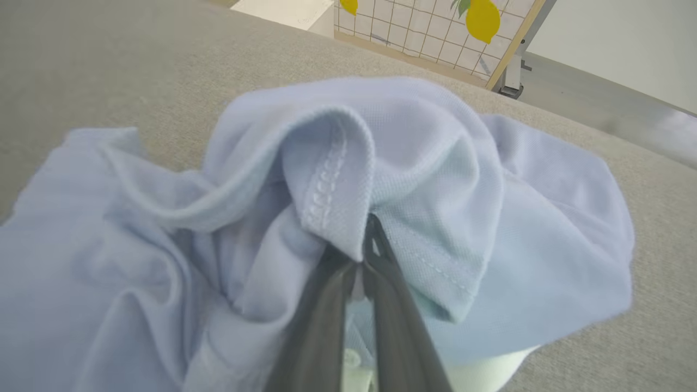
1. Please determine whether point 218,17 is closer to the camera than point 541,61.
yes
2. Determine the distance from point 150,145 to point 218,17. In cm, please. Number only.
18.1
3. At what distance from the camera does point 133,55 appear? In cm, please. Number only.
23.4
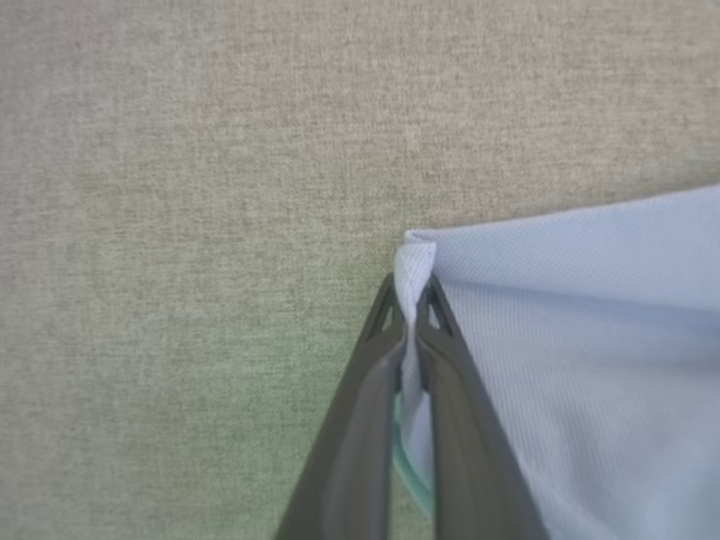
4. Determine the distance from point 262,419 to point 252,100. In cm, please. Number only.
9.5
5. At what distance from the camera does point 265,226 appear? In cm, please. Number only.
11.0
